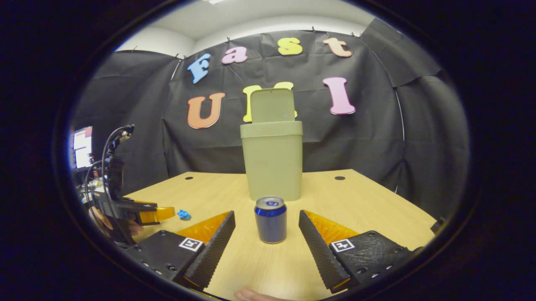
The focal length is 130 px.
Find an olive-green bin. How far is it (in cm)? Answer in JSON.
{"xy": [272, 146], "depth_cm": 40.9}
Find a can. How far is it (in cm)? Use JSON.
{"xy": [270, 208], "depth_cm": 20.8}
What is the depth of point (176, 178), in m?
0.733
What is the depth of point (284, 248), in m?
0.212
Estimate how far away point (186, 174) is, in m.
0.821
